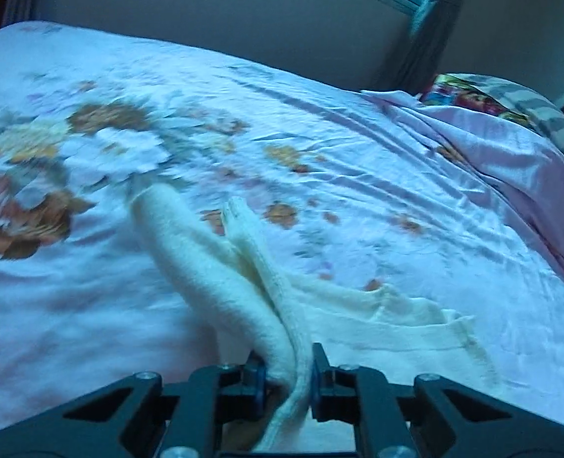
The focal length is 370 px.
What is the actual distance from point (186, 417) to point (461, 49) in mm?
2092

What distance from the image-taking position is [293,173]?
0.519 meters

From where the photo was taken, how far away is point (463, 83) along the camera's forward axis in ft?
3.246

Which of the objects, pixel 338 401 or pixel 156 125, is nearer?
pixel 338 401

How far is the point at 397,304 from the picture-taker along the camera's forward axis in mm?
365

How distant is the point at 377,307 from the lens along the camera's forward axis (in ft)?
1.174

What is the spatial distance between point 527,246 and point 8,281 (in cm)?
85.7

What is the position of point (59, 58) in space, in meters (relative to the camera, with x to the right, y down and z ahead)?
(-0.486, -0.386, 0.638)

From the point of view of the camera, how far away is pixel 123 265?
11.25 inches

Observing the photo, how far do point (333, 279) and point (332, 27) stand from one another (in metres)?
1.614

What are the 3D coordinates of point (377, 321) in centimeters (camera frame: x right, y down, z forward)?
(9.2, 8.8, 33.8)

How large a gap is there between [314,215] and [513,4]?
2.065 meters

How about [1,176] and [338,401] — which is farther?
[1,176]

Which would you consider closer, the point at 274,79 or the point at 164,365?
the point at 164,365

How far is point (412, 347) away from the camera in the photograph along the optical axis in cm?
32.1

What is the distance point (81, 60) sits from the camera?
662 mm

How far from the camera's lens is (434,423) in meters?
0.073
